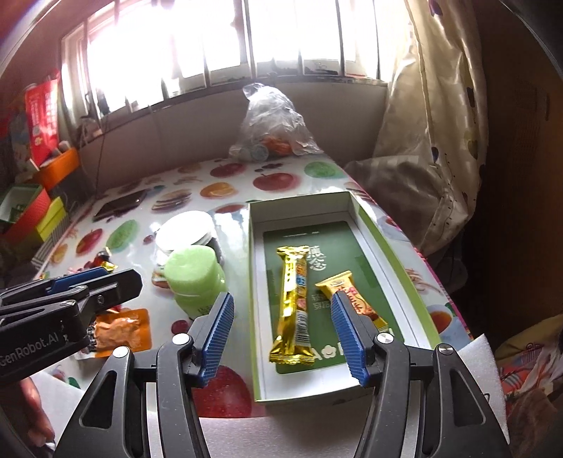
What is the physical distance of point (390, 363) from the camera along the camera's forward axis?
0.060 meters

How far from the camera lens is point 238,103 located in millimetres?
535

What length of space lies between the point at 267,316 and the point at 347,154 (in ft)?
2.094

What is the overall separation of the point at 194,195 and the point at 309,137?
0.987 feet

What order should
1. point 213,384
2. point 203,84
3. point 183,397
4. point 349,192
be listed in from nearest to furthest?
point 183,397 < point 213,384 < point 349,192 < point 203,84

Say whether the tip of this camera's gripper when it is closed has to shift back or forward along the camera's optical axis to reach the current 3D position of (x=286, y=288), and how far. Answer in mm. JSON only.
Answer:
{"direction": "forward", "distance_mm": 71}

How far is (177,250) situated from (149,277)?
11.1 centimetres

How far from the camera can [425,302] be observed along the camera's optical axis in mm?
186

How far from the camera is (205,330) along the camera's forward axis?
8.3cm

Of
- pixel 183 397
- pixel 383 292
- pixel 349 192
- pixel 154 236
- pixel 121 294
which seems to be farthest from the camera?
pixel 154 236

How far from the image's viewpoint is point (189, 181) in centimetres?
47.9

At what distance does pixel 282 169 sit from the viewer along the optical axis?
18.49 inches

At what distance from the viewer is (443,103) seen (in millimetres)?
369

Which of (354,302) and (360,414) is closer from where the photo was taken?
(360,414)

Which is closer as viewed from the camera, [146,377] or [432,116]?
[146,377]

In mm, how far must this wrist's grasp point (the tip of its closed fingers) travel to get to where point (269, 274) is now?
113

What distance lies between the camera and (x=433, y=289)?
19.7 cm

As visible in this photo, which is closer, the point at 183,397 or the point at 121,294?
the point at 183,397

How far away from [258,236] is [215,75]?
56.1cm

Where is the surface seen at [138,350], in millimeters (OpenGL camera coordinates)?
(-152, -117, -173)

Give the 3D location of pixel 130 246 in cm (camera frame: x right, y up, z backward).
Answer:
(-26.0, -1.0, -31.2)

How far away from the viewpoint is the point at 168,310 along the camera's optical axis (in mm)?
215

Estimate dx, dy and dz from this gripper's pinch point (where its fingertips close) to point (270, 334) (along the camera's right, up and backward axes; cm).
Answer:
(-1.0, -5.0, -5.8)

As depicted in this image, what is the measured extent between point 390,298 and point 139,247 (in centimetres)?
36.7

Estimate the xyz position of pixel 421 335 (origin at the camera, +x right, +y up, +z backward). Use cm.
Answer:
(12.6, -8.5, -15.2)

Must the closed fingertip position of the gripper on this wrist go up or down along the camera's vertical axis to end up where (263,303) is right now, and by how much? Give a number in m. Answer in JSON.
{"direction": "down", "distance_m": 0.028}

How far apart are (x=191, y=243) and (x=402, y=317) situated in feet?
0.733
